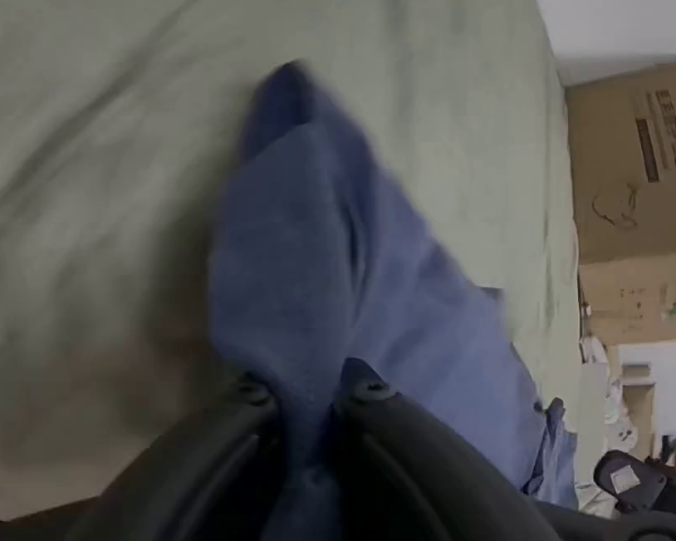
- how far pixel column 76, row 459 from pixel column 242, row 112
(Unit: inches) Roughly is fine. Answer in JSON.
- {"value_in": 5}
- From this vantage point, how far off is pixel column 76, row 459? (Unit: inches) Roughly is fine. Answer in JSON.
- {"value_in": 5}
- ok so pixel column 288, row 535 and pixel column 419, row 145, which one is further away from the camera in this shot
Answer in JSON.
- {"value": "pixel column 419, row 145"}
